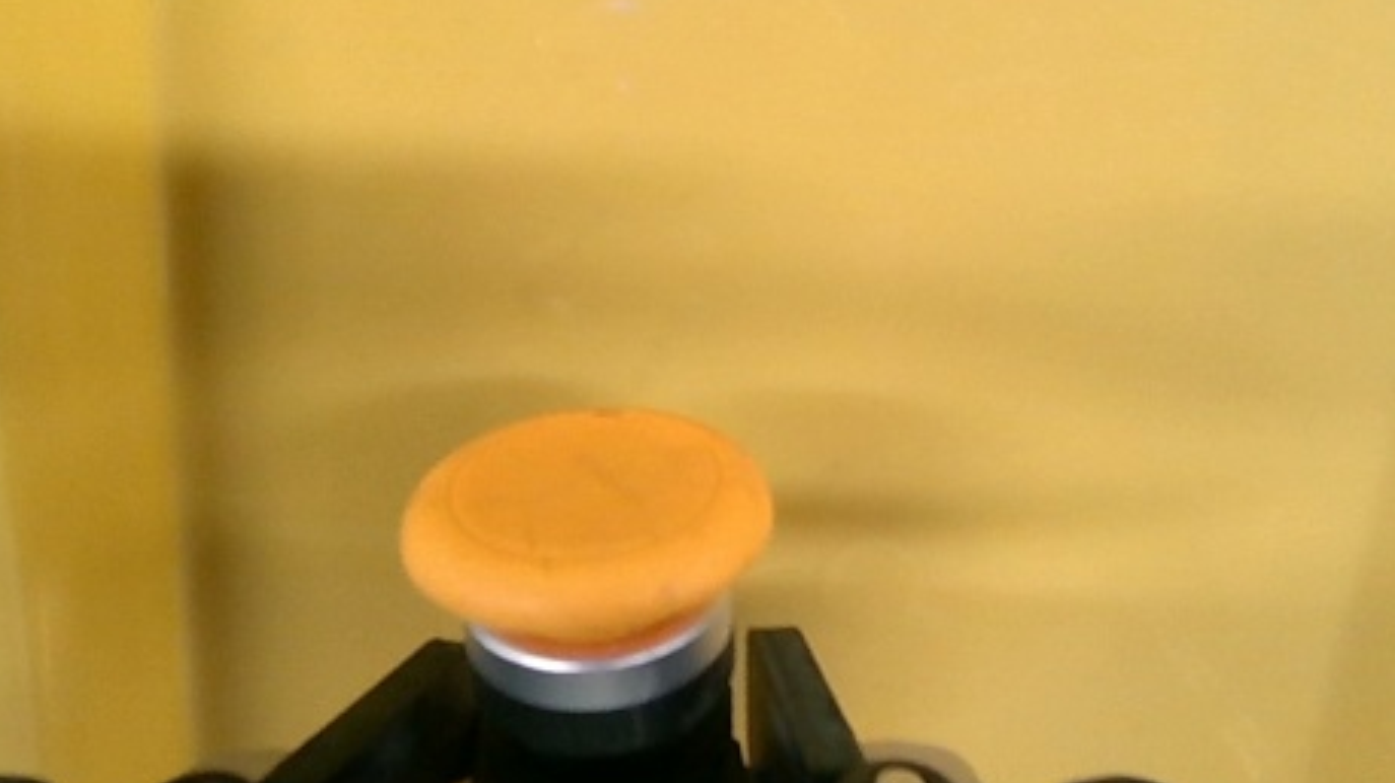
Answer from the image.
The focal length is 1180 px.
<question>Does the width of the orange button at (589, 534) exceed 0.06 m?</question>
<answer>no</answer>
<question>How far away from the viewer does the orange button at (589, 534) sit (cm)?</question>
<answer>12.9</answer>
